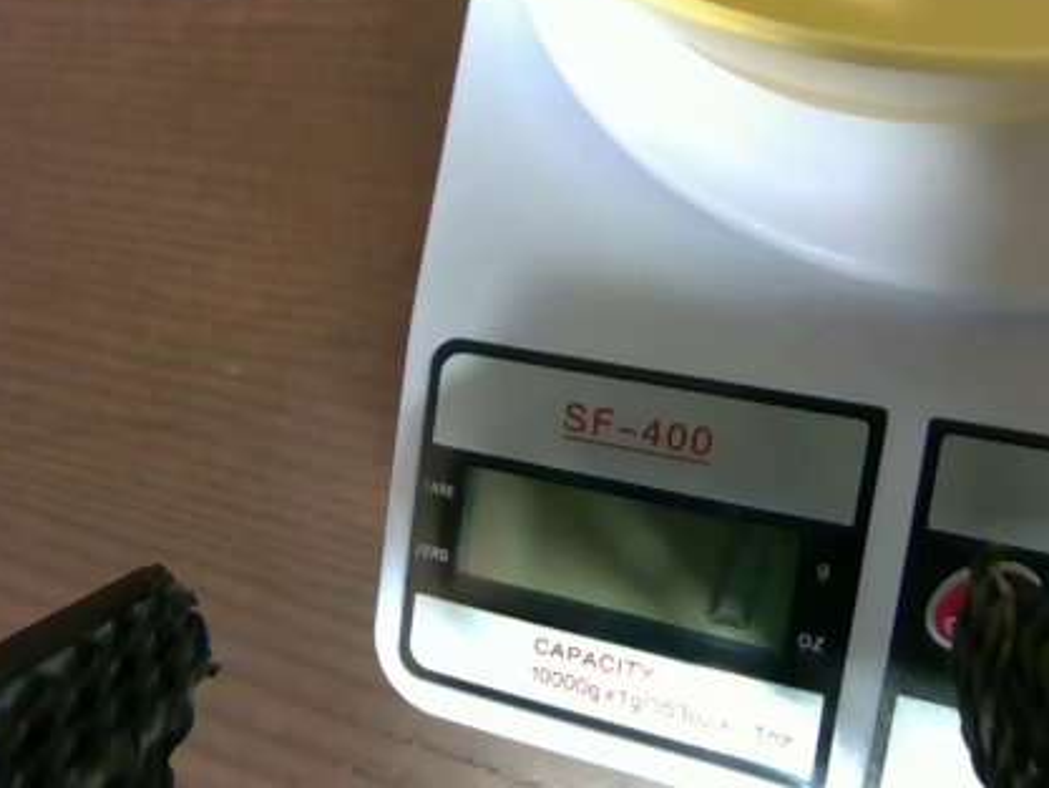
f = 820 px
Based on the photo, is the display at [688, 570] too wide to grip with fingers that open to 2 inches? no
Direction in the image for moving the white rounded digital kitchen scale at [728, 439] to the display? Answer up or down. down
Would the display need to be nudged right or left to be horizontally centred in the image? left
